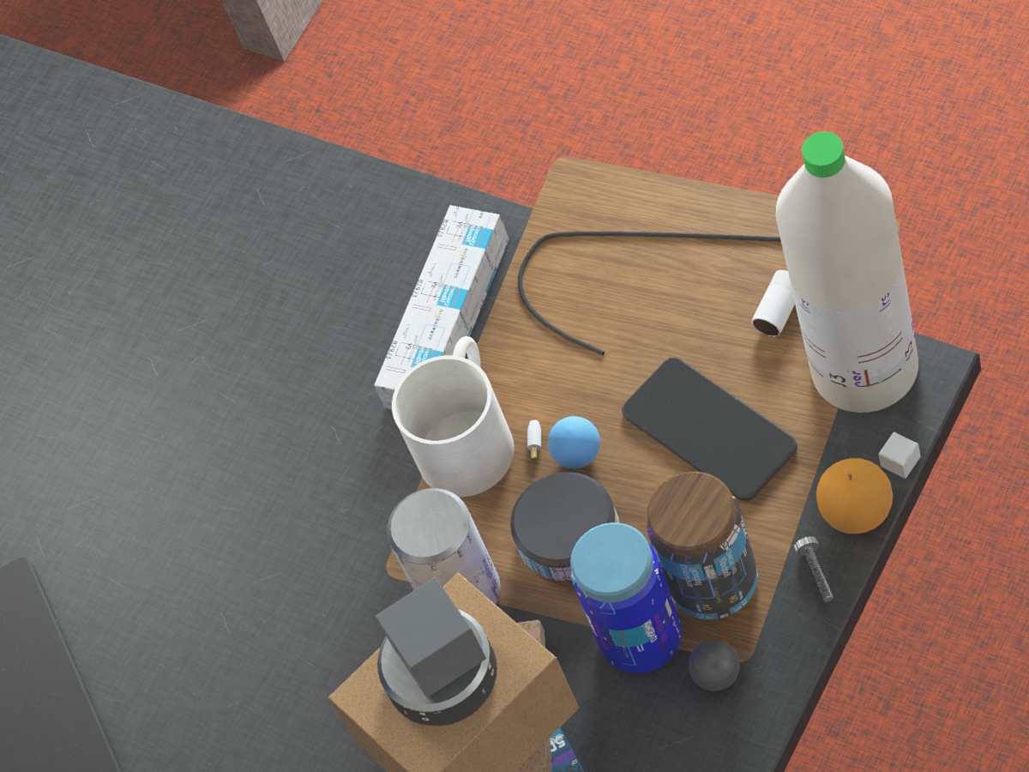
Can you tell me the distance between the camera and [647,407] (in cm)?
232.5

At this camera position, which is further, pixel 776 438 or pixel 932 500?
pixel 932 500

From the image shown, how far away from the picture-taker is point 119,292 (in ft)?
8.22

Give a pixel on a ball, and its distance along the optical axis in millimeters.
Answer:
[574, 442], 2286 millimeters

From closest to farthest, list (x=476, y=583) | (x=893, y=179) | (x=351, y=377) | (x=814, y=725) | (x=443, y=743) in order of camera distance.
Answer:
(x=443, y=743), (x=476, y=583), (x=351, y=377), (x=814, y=725), (x=893, y=179)

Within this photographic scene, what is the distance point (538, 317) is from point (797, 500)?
0.29 meters

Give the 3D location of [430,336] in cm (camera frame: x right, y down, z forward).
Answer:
(-7.0, -4.1, 236.6)

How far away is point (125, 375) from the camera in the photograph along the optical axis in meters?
2.46

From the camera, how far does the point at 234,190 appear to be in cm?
253.8

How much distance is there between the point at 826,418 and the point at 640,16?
1.26 m

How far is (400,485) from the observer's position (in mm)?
2346

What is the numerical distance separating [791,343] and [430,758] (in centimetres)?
50.2

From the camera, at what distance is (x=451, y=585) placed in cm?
214.0

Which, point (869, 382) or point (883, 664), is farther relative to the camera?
point (883, 664)

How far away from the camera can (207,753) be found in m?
2.26

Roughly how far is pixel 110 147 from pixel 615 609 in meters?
0.76

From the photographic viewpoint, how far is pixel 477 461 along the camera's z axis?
2288 mm

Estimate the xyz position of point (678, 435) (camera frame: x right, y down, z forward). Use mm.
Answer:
(134, 40, 2306)
